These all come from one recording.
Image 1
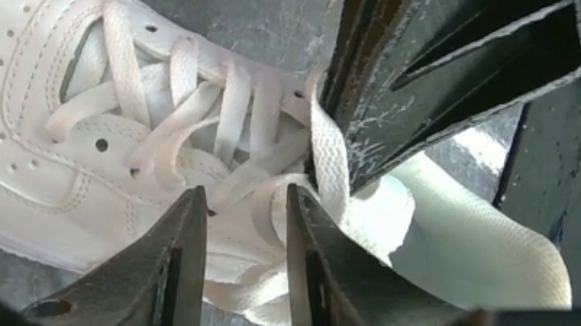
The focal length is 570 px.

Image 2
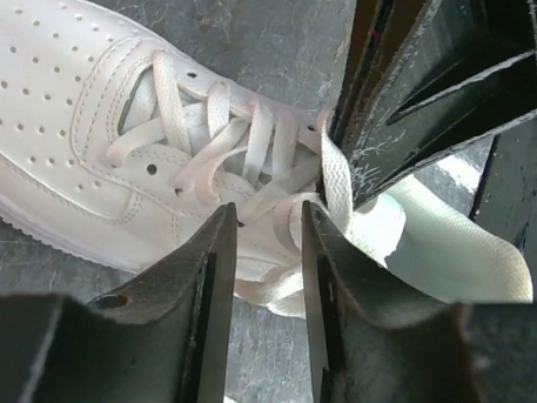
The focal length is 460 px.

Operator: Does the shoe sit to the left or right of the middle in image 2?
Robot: left
